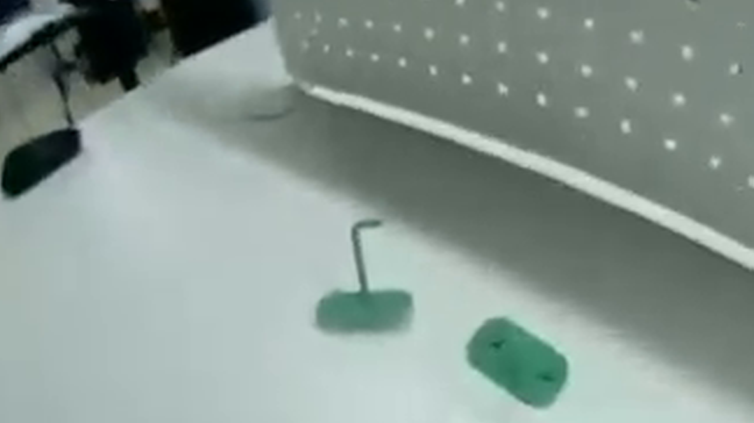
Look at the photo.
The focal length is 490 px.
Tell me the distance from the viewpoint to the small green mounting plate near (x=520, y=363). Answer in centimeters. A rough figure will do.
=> 19
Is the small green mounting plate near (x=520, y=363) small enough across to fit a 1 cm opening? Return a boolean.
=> false
